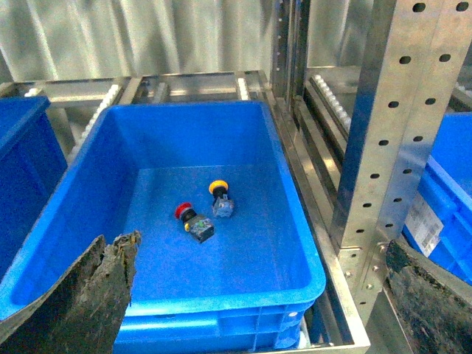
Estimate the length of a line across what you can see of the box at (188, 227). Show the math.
Physical span ≈ 33.2 cm
Edges: (29, 233), (307, 224)
Apparent span = sqrt((307 - 29)^2 + (233 - 224)^2) = 278 px
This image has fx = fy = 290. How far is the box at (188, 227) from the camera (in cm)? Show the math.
Depth = focal length * physical span / apparent span = 290 * 33.2 / 278 = 34.6 cm
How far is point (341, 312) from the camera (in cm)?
39.3
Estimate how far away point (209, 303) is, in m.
0.278
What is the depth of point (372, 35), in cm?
29.0
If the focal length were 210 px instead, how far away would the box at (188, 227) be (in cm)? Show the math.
Depth = focal length * physical span / apparent span = 210 * 33.2 / 278 = 25.1 cm
